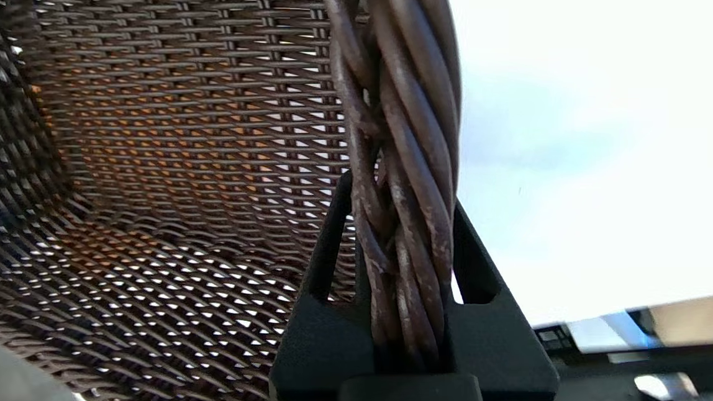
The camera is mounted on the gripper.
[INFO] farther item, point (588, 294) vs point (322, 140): Point (588, 294)
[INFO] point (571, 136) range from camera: 0.286 meters
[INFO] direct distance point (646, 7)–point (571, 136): 0.088 meters
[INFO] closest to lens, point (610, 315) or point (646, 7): Point (646, 7)
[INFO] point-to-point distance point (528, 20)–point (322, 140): 0.186 meters
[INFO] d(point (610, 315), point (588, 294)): 0.021 meters
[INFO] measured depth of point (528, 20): 0.278 meters
